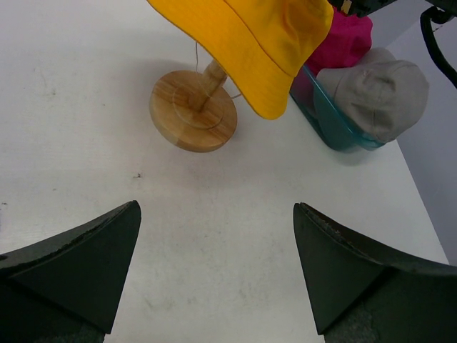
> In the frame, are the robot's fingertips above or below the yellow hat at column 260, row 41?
below
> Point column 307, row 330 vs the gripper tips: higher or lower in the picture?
lower
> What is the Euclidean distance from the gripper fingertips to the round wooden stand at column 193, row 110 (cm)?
34.1 cm
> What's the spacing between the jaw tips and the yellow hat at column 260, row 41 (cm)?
18.7 cm
